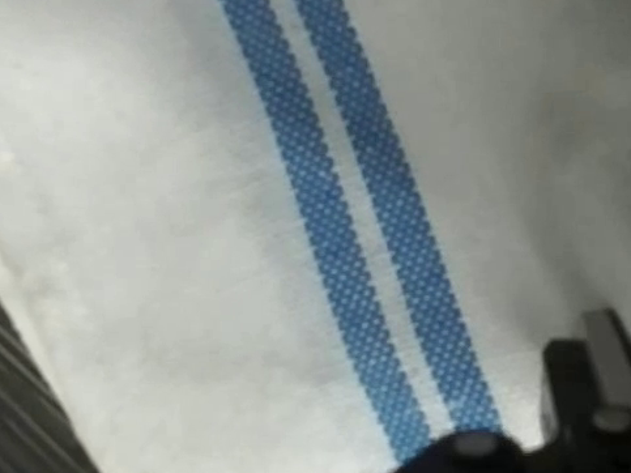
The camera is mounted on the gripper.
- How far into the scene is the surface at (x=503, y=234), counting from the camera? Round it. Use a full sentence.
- Measured from the camera, the surface at (x=503, y=234) is 0.17 m away.
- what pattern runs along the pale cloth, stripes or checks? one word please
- stripes
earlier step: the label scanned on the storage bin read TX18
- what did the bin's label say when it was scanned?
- it read TX18
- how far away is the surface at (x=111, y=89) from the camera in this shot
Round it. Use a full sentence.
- The distance from the camera to the surface at (x=111, y=89) is 0.19 m.
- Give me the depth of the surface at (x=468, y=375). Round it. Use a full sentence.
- The camera is separated from the surface at (x=468, y=375) by 0.18 m.
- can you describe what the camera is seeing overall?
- a pale, whitish cloth fills most of the view, with a pair of blue bands running diagonally across it. dark gripper parts poke in at the bottom right, and a bit of a dark ridged surface shows at the bottom left. the image is a bit blurry.
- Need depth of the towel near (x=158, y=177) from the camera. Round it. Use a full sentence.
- From the viewpoint of this photo, the towel near (x=158, y=177) is 0.19 m away.
